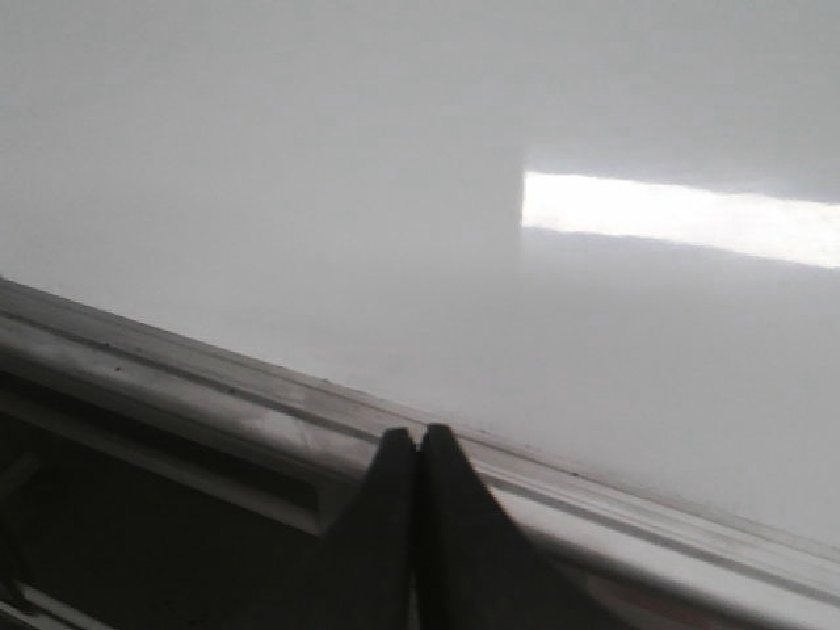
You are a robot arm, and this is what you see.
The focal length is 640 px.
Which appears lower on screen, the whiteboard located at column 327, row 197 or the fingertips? the fingertips
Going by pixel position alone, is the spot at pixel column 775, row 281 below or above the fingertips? above
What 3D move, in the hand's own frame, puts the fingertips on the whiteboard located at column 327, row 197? 2.8 centimeters left, then 3.3 centimeters up, then 9.0 centimeters forward
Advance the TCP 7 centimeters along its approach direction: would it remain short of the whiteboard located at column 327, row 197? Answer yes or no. yes
